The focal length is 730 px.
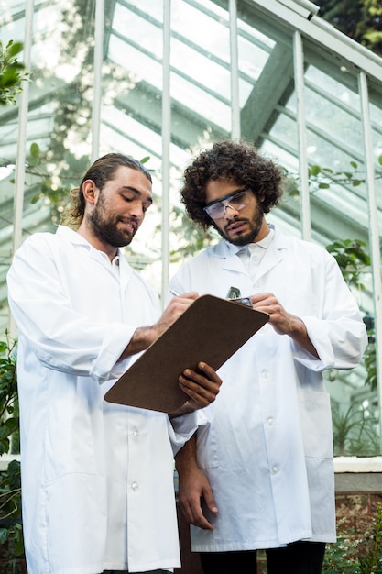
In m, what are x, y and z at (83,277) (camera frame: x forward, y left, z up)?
(2.35, 0.35, 0.03)

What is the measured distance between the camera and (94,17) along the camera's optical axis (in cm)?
442

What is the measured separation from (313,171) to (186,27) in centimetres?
121

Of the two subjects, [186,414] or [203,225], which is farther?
[203,225]

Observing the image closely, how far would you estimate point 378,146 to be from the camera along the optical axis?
181 inches

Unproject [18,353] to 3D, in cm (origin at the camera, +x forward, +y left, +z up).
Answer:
(230, 54, -21)

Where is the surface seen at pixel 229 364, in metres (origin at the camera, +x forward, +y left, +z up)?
(2.56, -0.14, -0.27)

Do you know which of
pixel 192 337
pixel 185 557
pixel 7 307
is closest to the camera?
pixel 192 337

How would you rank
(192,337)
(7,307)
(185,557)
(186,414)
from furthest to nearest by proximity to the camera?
1. (7,307)
2. (185,557)
3. (186,414)
4. (192,337)

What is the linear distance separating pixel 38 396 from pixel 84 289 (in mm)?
381

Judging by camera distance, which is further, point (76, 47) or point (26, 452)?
point (76, 47)

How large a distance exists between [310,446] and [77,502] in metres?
0.86

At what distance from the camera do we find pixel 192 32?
4.55 m

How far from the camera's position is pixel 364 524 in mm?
3764

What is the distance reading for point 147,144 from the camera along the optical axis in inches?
170

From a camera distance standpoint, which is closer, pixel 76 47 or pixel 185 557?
pixel 185 557

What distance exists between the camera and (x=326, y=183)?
177 inches

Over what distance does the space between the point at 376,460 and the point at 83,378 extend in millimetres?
2342

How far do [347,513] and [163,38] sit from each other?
2.97 metres

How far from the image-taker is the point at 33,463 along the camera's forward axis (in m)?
2.05

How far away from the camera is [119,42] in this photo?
444cm

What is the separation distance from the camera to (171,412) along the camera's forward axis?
225 centimetres

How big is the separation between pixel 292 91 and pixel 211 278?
222cm
